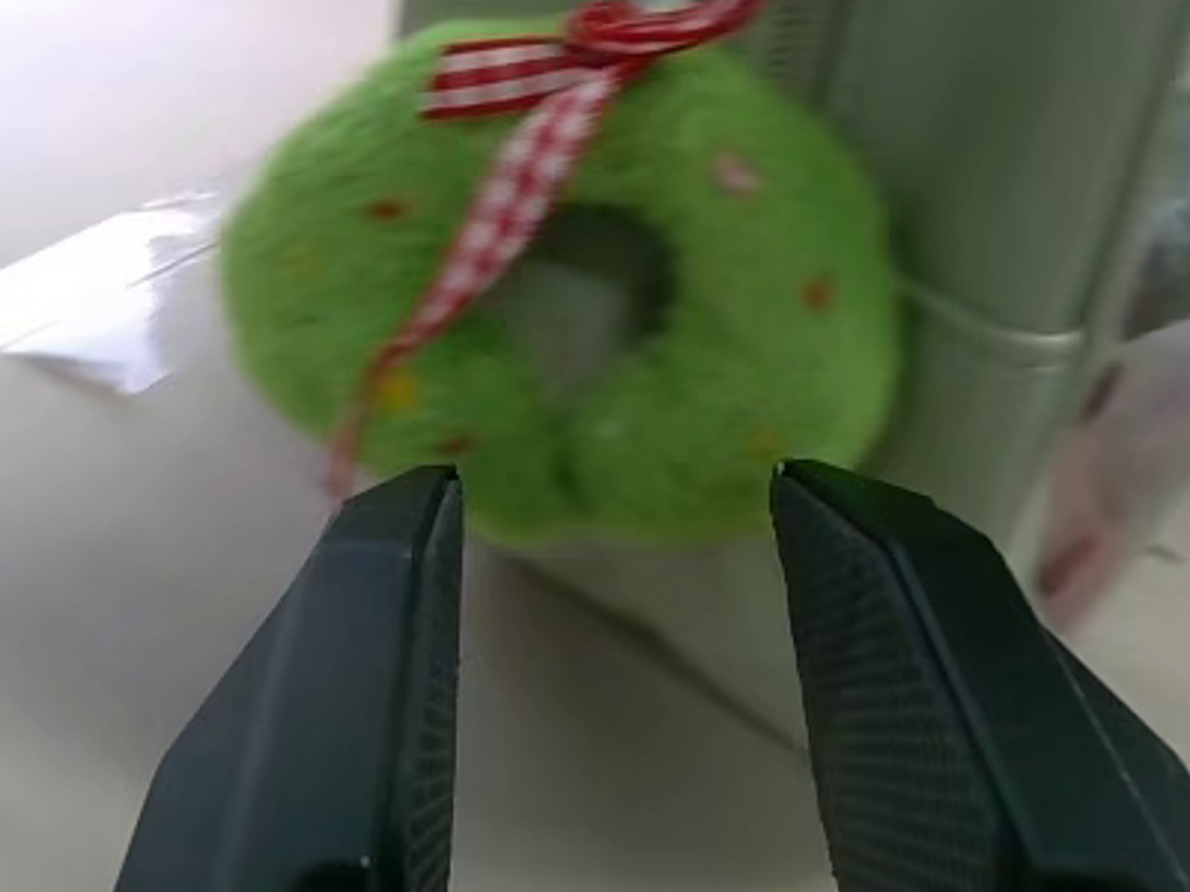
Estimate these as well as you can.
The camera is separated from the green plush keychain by 128 millimetres.
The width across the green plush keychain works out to 72 millimetres.
